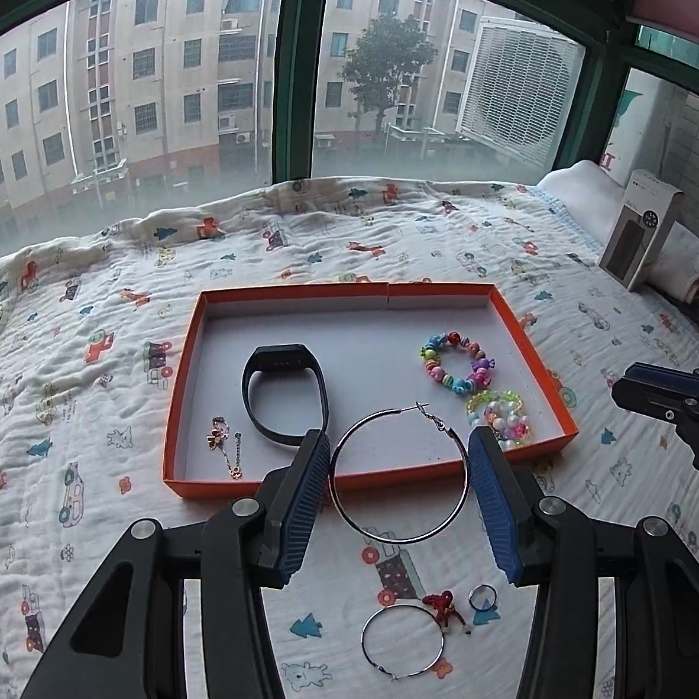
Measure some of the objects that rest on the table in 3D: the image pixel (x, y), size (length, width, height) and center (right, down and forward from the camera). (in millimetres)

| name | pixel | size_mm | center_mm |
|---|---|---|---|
| red figurine charm | [443, 604] | [37, 16, 16] | [54, 161, 170] |

